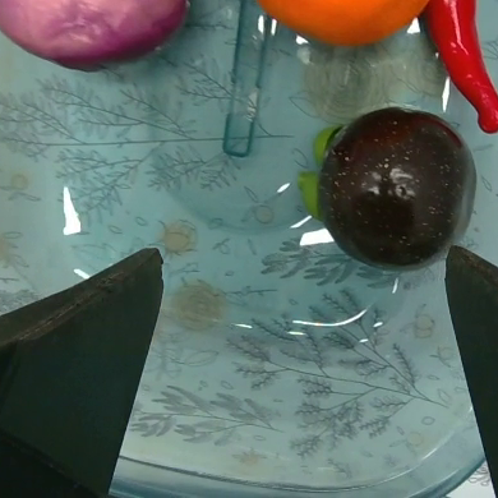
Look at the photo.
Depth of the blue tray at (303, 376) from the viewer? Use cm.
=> Maybe 26.9 cm.
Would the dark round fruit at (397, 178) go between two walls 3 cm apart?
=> No.
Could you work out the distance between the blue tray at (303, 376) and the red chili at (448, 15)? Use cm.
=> That's roughly 19.1 cm.
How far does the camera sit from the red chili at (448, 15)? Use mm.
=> 196 mm, roughly.
